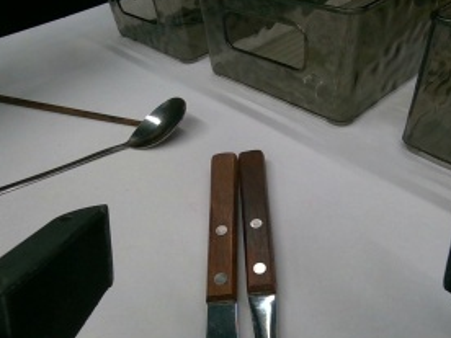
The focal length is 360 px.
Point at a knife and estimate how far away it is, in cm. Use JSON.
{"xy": [260, 263], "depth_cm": 16.3}
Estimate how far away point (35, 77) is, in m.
0.37
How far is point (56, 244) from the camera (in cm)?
7.1
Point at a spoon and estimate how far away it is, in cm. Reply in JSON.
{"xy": [156, 128], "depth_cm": 24.8}
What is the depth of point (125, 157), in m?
0.25
